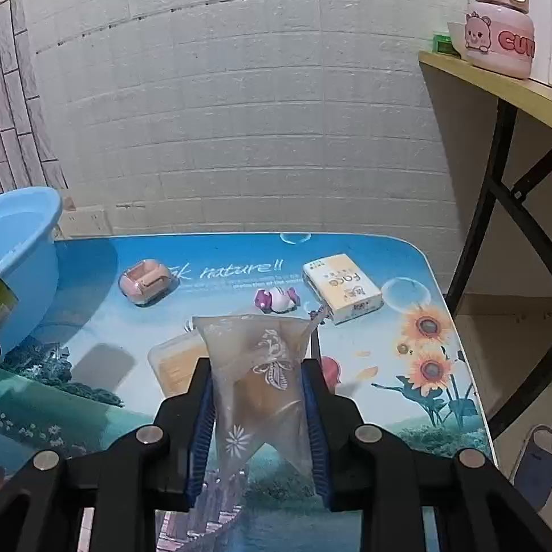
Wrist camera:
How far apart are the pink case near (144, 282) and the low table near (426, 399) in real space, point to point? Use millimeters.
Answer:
255 mm
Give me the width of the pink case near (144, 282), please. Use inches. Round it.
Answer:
2 in
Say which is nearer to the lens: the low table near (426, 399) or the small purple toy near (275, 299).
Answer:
the low table
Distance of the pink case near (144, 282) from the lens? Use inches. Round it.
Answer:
12 in
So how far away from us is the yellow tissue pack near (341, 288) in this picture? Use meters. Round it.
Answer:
0.29 m
